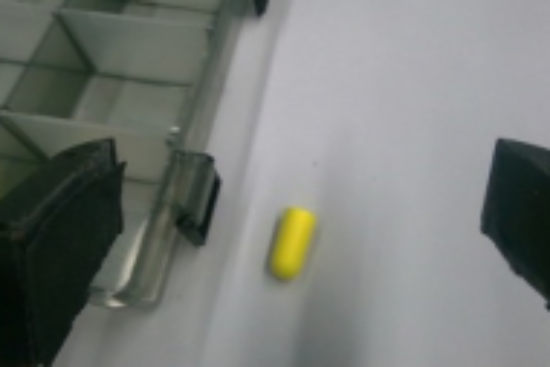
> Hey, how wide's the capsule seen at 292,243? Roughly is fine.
~14 millimeters
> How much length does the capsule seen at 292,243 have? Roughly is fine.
~26 millimeters
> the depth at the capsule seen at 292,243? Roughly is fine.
~154 millimeters
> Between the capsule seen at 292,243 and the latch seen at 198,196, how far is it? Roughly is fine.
~39 millimeters
